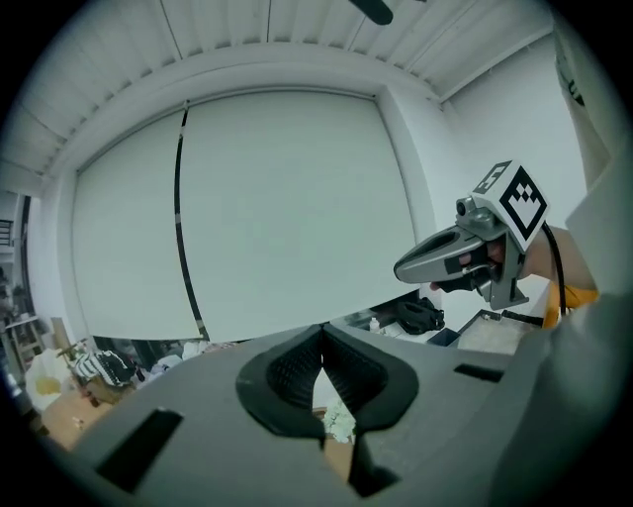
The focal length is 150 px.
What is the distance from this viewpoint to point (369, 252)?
1.065m

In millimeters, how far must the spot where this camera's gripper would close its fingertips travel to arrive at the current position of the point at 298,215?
900

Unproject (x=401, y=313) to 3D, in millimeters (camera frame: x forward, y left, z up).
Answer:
(1029, -650, -478)

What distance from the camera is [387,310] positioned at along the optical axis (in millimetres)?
1369

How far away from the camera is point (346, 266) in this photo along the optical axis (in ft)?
3.368

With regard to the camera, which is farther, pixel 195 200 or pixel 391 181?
pixel 391 181

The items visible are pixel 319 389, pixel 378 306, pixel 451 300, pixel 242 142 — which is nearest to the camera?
pixel 319 389

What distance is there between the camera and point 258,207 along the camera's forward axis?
35.27 inches

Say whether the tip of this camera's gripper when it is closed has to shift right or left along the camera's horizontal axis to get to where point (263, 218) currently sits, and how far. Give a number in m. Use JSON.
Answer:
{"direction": "left", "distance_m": 0.350}

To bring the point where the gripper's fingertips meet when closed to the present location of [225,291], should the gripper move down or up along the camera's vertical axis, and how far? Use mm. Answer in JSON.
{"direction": "down", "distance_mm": 201}

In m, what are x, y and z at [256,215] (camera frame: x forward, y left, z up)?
(0.894, 0.387, 0.234)

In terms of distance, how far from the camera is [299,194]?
94.9cm

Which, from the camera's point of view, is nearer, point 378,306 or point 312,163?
point 312,163

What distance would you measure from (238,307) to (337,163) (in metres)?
1.216

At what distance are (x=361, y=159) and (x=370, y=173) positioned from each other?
0.132 meters

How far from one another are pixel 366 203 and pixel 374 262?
449mm

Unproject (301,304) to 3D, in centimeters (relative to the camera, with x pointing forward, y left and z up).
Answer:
(96.1, 11.0, -35.0)

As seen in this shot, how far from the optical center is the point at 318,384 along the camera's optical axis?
2.570 feet

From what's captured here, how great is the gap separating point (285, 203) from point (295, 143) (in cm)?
47.5

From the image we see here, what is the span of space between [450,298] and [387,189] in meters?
1.112

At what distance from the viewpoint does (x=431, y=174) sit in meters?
0.988

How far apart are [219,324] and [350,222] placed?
115.2cm

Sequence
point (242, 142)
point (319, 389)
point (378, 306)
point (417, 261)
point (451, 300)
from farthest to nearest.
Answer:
point (378, 306)
point (451, 300)
point (242, 142)
point (319, 389)
point (417, 261)

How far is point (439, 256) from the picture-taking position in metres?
0.129

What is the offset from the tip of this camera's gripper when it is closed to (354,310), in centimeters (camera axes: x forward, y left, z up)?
(93.4, -26.5, -37.8)

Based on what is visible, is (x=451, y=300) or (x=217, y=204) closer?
(x=217, y=204)

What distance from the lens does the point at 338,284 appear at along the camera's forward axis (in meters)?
1.015
